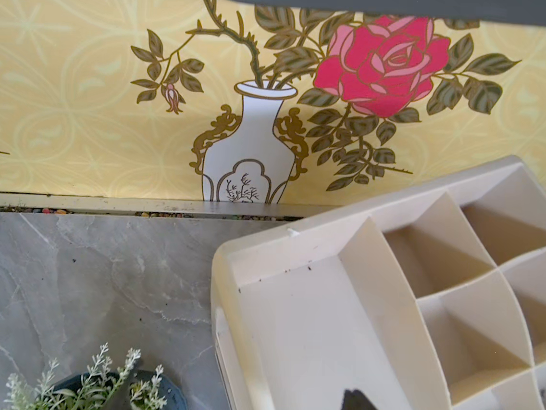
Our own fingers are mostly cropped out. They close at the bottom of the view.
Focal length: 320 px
<question>Is the beige organizer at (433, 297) still farther away than 200 millimeters along the line the tool tip is pointing? (Y/N)</question>
<answer>N</answer>
<question>left shift needed to align gripper with the beige organizer? (Y/N)</question>
<answer>N</answer>
